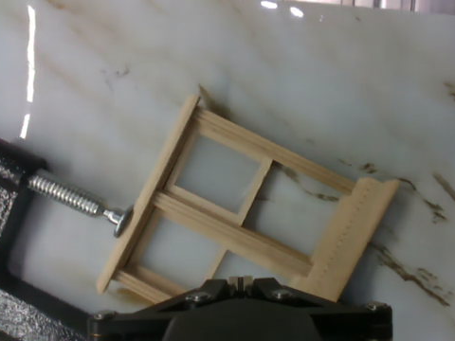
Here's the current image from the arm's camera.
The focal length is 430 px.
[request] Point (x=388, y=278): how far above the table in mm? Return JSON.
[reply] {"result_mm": 0}
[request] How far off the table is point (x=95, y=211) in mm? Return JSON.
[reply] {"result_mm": 20}
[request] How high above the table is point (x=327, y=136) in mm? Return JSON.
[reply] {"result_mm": 0}
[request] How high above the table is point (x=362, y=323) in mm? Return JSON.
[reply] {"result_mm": 183}
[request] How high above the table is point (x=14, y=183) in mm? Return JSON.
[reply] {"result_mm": 23}
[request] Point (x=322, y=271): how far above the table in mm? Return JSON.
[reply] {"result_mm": 18}
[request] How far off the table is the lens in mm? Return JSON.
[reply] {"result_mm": 300}
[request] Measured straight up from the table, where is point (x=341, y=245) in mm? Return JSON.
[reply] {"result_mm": 20}
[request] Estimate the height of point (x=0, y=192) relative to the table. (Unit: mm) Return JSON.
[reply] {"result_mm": 16}
